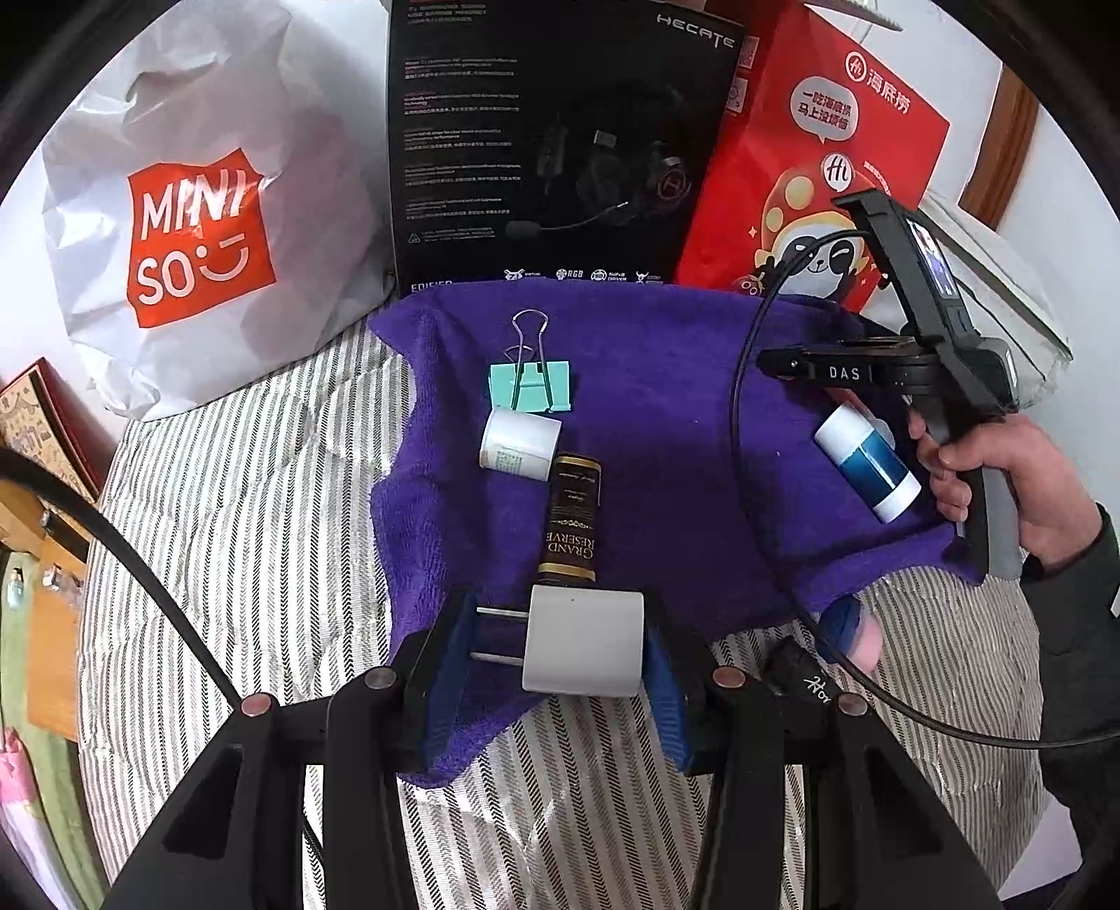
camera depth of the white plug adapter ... 3.8 inches
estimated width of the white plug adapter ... 1.1 inches
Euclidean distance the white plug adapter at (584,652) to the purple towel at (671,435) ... 6.2 inches
